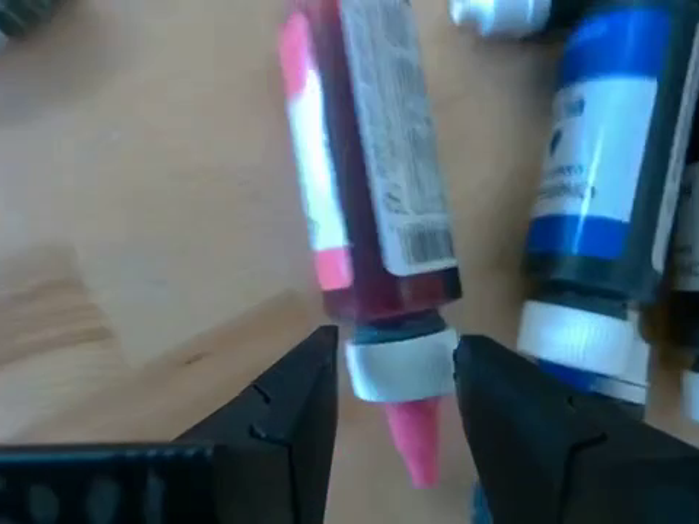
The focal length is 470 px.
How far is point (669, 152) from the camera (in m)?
0.115
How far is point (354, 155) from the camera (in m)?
0.106
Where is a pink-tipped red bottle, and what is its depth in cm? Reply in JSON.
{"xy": [380, 239], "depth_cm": 10.5}
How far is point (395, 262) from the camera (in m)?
0.106
